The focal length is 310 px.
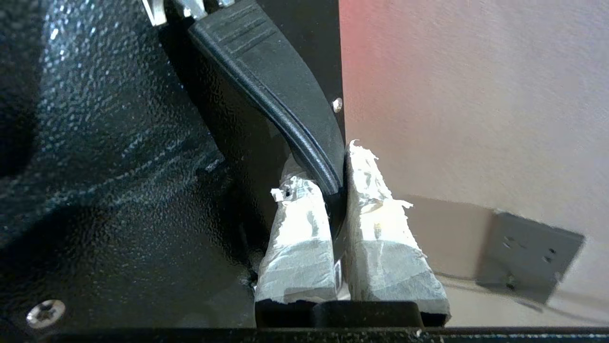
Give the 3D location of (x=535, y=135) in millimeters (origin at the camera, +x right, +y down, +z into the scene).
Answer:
(240, -39, 317)

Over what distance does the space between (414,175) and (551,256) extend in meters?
0.20

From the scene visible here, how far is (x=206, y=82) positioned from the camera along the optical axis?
0.11 meters

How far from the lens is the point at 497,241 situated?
1.398ft

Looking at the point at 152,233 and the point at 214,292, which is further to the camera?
the point at 214,292

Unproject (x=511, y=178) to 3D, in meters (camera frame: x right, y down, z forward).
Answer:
(0.240, 0.006, 0.354)

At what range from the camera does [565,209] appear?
1.129ft

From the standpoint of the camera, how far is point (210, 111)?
4.49 inches

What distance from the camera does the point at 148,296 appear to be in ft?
0.36

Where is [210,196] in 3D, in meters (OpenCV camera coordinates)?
(-0.039, 0.010, 0.124)

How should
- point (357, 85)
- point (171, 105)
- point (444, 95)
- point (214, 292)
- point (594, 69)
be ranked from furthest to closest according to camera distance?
point (357, 85), point (444, 95), point (594, 69), point (214, 292), point (171, 105)

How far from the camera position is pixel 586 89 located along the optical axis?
27.1 centimetres

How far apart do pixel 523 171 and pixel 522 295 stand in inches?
9.19

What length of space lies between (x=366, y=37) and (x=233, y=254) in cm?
29.3

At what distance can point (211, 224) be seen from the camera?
0.13 meters

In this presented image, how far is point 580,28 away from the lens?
0.25 metres

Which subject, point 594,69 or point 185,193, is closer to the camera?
point 185,193

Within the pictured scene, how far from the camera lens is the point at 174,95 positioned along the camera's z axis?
103 millimetres

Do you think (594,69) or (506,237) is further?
(506,237)

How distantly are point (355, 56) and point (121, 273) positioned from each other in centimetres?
33.4

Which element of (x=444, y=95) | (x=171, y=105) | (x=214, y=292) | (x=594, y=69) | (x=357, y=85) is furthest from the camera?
(x=357, y=85)

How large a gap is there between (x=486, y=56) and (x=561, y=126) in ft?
0.34

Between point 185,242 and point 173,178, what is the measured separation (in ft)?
0.09
